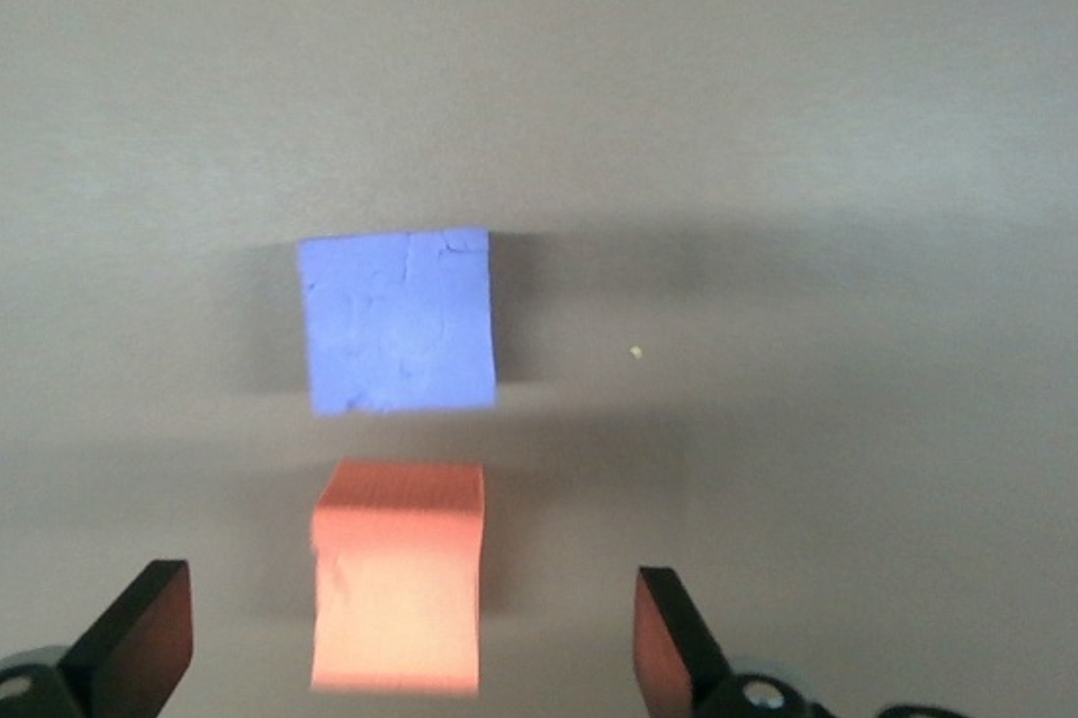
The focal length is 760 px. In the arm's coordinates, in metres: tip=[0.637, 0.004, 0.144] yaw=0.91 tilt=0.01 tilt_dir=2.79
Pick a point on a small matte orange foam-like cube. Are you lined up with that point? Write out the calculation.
Small matte orange foam-like cube: at (397, 528)
Spot straight below the gripper: (437, 447)
Gap right in the image ≈ -0.012 m
Gap up in the image ≈ -0.013 m
Image right, in the arm's axes = (cos(yaw), sin(yaw)) = (cos(0.91), sin(0.91)) = (0.614, 0.790)
Image up, in the arm's axes = (-sin(yaw), cos(yaw)) = (-0.790, 0.614)
Move = gap right × image right + gap up × image up = -0.012 × (0.614, 0.790) + (-0.013) × (-0.790, 0.614) = (0.003, -0.017) m
New position = tip + move = (0.637, 0.004) + (0.003, -0.017) = (0.640, -0.013) m
Length of the move = √(0.003² + (-0.017)²) = 0.017 m
Lined up (within 0.02 m)? 0.017 < 0.02, so yes
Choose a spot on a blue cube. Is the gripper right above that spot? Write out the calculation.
Blue cube: at (397, 304)
Spot straight below the gripper: (437, 447)
Gap right in the image ≈ -0.009 m
Gap up in the image ≈ 0.062 m
Image right, in the arm's axes = (cos(yaw), sin(yaw)) = (cos(0.91), sin(0.91)) = (0.614, 0.790)
Image up, in the arm's axes = (-sin(yaw), cos(yaw)) = (-0.790, 0.614)
Move = gap right × image right + gap up × image up = -0.009 × (0.614, 0.790) + 0.062 × (-0.790, 0.614) = (-0.055, 0.031) m
New position = tip + move = (0.637, 0.004) + (-0.055, 0.031) = (0.582, 0.035) m
Length of the move = √((-0.055)² + 0.031²) = 0.063 m
Lined up (within 0.02 m)? 0.063 ≥ 0.02, so no
